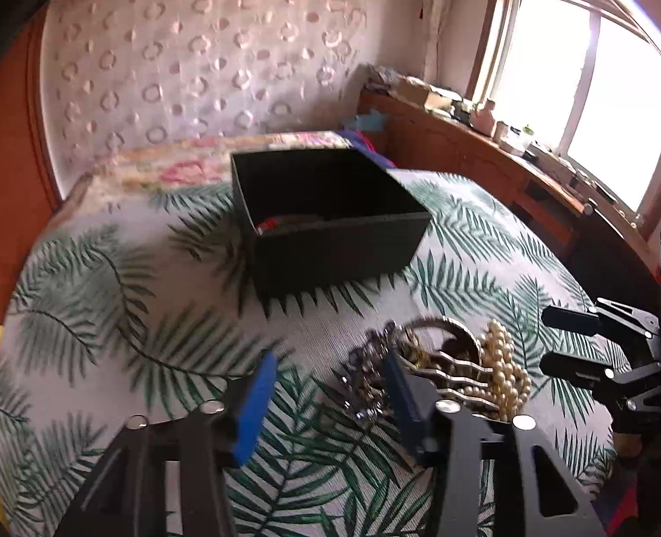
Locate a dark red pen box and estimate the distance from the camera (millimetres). Can't see any dark red pen box.
Which is farther away in this picture, pixel (453,208) or pixel (329,278)? Pixel (453,208).
I'm wondering how far pixel (154,285) is from pixel (508,106). Report lengths in millimetres. 2145mm.
Point to a wooden cabinet, then give the depth in millimetres. (484,165), 1171mm
whether pixel (158,168) is farther from the viewer than the black open box
Return a boolean. True
